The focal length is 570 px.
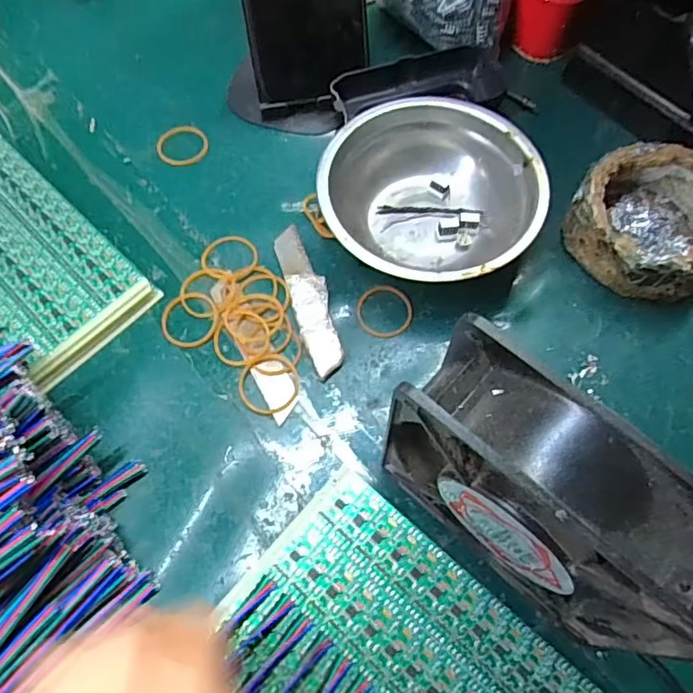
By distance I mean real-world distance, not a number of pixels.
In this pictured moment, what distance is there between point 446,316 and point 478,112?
12.5 centimetres

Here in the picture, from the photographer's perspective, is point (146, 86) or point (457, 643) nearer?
point (457, 643)

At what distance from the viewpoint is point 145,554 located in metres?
0.276

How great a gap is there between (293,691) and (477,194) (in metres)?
0.288

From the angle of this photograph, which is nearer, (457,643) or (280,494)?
(457,643)

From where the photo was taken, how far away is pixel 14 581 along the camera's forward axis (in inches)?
9.76

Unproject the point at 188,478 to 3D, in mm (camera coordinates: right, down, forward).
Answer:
(-81, 68, 291)

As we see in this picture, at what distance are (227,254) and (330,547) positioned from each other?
0.182 meters

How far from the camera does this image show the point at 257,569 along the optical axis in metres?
0.273

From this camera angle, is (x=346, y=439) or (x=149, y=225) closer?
(x=346, y=439)

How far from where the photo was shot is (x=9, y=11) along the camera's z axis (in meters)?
0.442

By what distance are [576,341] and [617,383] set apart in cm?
3.1

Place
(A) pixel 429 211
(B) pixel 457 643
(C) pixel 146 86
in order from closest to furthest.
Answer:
(B) pixel 457 643 → (A) pixel 429 211 → (C) pixel 146 86

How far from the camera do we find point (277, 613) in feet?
0.867

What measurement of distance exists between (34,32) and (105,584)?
409 millimetres

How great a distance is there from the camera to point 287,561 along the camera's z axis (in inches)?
10.78

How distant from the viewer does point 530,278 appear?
33.5 centimetres

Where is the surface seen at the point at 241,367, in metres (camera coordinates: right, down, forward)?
(-0.058, 0.011, 0.315)

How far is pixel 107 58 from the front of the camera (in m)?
0.419

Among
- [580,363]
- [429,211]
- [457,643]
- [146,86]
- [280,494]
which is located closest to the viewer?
[457,643]

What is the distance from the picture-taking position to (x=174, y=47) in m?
0.422

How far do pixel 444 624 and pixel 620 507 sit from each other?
0.124 metres

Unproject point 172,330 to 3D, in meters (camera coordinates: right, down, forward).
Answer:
(-0.100, -0.010, 0.327)
